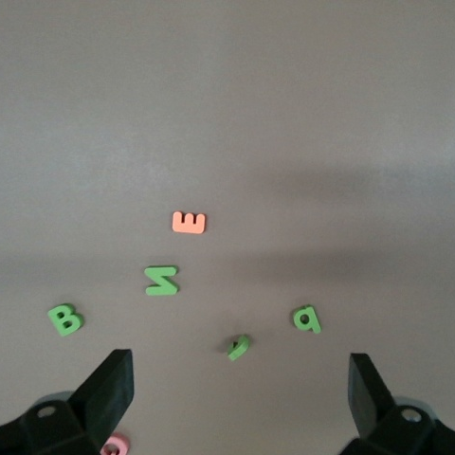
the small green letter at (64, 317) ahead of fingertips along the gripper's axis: 20.8cm
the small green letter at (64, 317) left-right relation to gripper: Left
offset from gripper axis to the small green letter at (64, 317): Left: 19.6cm / down: 4.4cm
